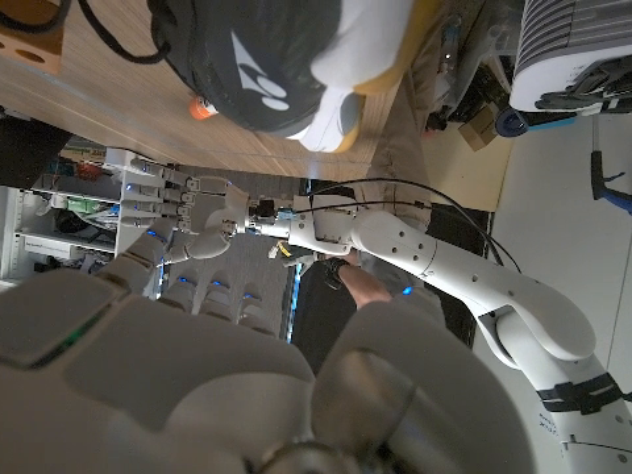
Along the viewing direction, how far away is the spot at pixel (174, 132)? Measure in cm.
approximately 54.5 centimeters
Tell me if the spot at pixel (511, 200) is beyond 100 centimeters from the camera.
yes
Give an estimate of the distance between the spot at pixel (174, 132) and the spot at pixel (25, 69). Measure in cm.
approximately 23.3 centimeters
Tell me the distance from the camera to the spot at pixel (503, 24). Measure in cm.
approximately 113.8 centimeters
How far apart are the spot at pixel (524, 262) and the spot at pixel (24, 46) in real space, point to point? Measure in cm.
approximately 170.2 centimeters
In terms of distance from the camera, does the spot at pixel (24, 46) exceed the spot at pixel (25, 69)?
no
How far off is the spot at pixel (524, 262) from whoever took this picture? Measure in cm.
approximately 144.7 centimeters
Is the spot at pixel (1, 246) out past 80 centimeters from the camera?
yes
